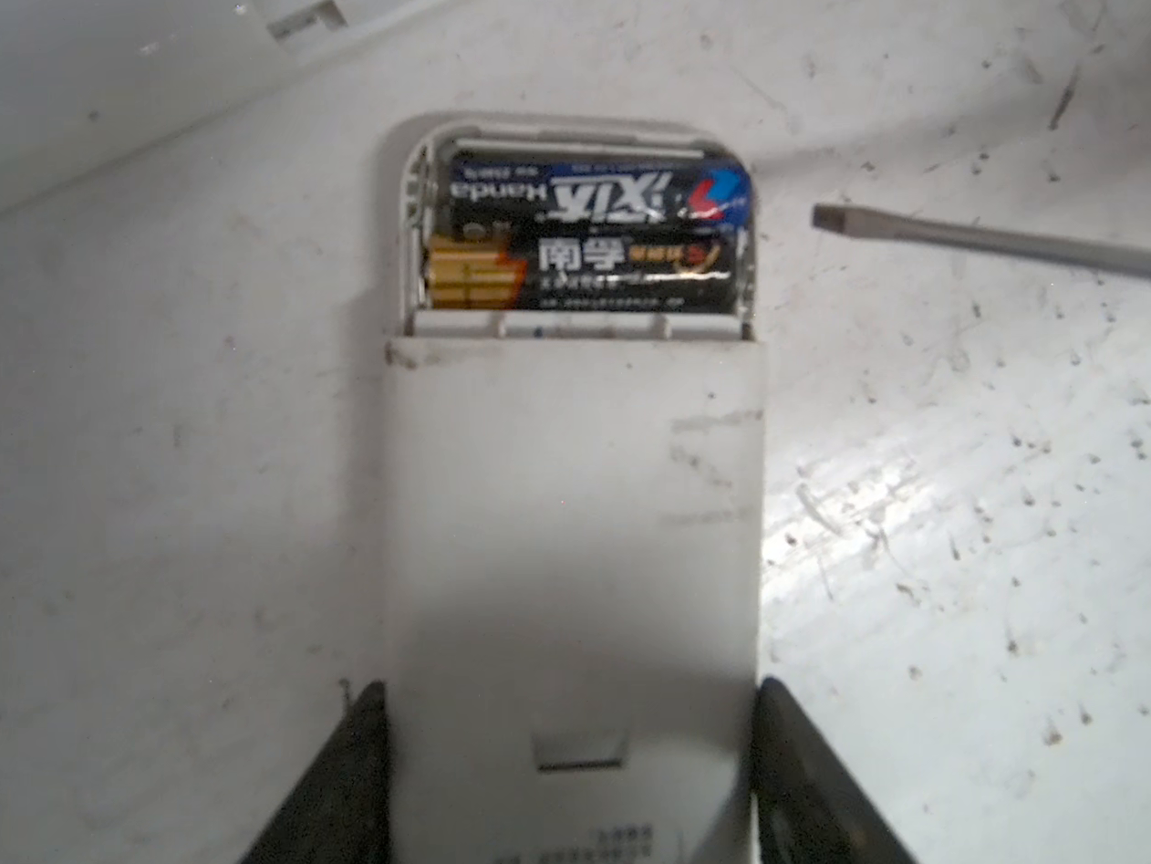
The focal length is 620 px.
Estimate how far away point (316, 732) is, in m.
0.098
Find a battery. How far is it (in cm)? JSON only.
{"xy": [617, 269], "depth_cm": 8.7}
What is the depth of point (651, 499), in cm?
8.4
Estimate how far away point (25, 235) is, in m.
0.092
